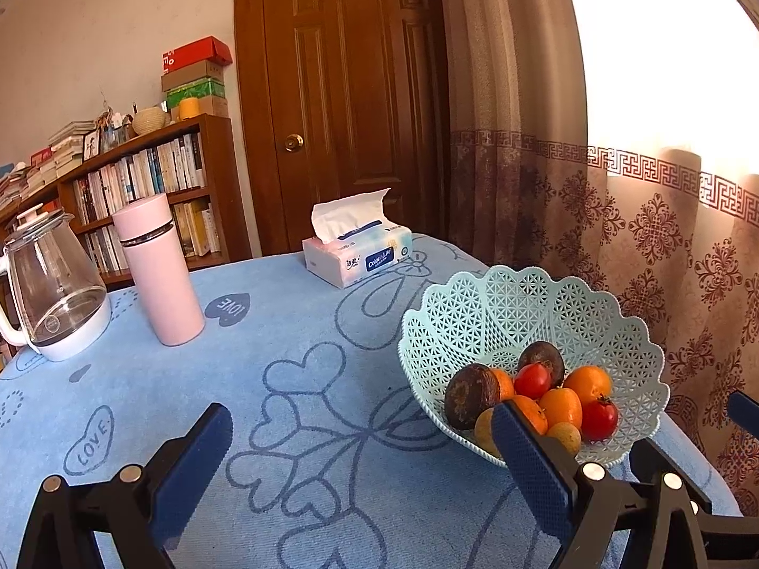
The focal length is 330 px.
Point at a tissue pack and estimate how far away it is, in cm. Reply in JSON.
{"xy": [354, 243], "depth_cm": 39.9}
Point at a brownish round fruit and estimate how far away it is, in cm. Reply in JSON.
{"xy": [471, 393], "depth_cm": 18.0}
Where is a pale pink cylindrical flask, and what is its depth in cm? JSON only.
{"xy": [146, 229], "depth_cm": 25.5}
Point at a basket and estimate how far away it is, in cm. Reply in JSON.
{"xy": [486, 319], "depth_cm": 29.0}
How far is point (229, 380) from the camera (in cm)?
27.0
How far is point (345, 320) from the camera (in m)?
0.336
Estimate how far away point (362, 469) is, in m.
0.192
